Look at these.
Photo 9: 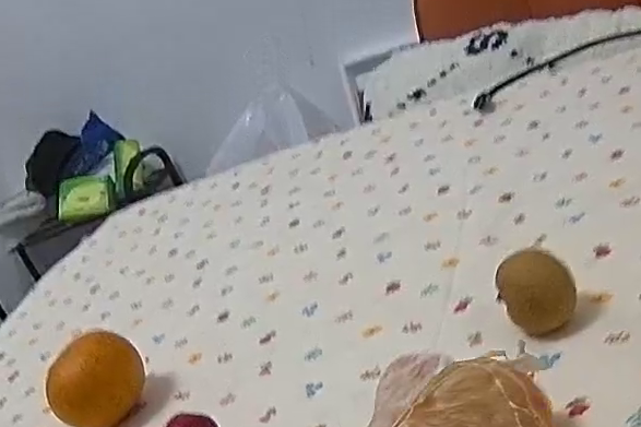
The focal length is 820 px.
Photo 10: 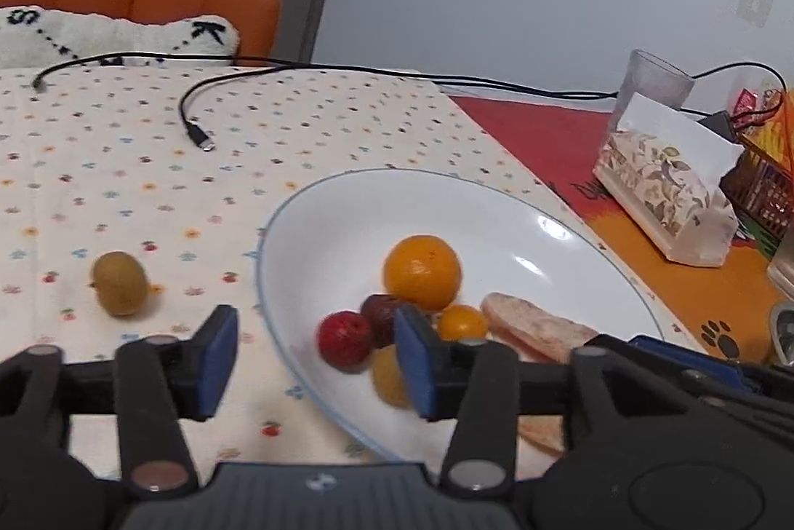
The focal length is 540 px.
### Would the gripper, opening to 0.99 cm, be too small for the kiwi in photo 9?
Yes

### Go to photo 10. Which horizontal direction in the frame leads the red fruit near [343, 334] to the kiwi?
Left

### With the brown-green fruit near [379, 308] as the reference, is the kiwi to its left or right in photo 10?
Left

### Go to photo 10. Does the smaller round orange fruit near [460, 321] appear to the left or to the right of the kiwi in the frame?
Right

